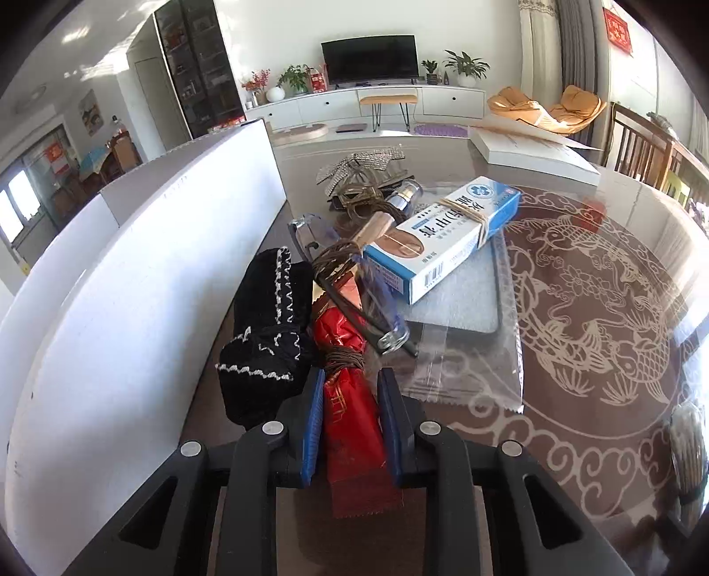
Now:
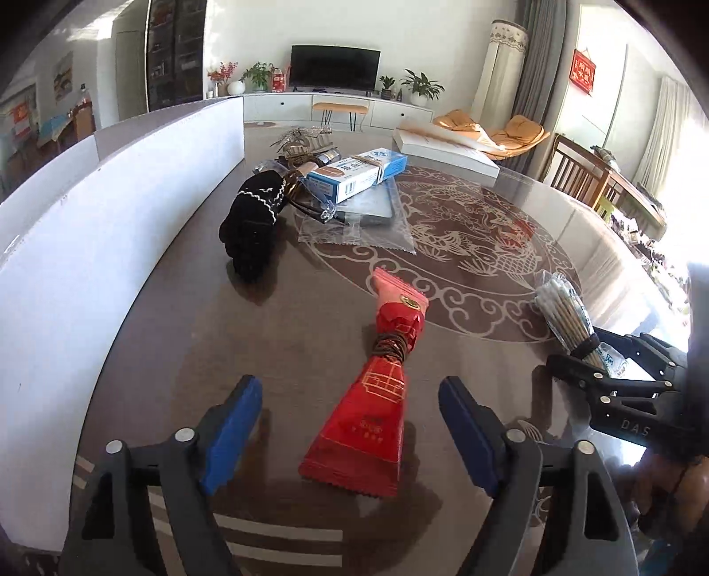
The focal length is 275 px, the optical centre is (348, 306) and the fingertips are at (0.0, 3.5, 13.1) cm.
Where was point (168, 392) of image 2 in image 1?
out of view
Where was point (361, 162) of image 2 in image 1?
[453, 213]
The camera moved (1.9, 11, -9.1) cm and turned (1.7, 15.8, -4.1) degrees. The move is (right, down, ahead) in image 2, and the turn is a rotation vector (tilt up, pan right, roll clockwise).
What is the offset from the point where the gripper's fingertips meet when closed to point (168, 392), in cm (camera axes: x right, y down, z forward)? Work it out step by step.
Match in image 1: out of view, so can't triangulate
Depth by eye ≈ 13.2 cm
Right of the camera ≈ -10.7 cm
Down from the camera ≈ 5.1 cm
Offset = (right, down, depth) - fingertips = (-10.7, 5.1, 13.2) - (0.0, 3.5, 13.1) = (-10.7, 1.6, 0.1) cm
Would closing now pinch that exact spot? no
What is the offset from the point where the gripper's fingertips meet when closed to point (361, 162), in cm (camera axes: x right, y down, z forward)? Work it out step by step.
Match in image 1: (453, 213)
Lens distortion: too large to triangulate
Depth by eye ≈ 28.7 cm
Right of the camera ≈ 1.6 cm
Down from the camera ≈ -16.7 cm
Offset = (right, down, depth) - fingertips = (1.6, -16.7, 28.7) - (0.0, 3.5, 13.1) = (1.6, -20.2, 15.6) cm
Would closing now pinch that exact spot? no
